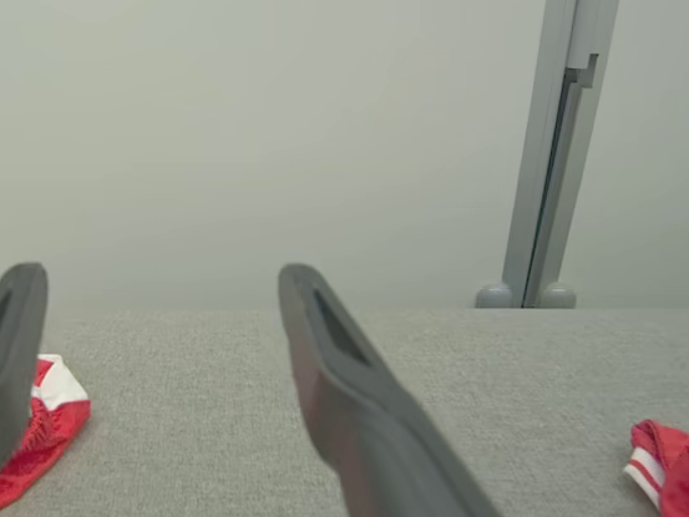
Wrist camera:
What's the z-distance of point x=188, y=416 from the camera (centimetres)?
33.2 cm
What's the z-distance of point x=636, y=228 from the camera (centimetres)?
78.8 cm
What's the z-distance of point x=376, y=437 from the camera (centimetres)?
7.6 cm
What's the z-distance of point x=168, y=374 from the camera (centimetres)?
37.1 cm
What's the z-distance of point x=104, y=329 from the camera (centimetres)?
43.1 cm
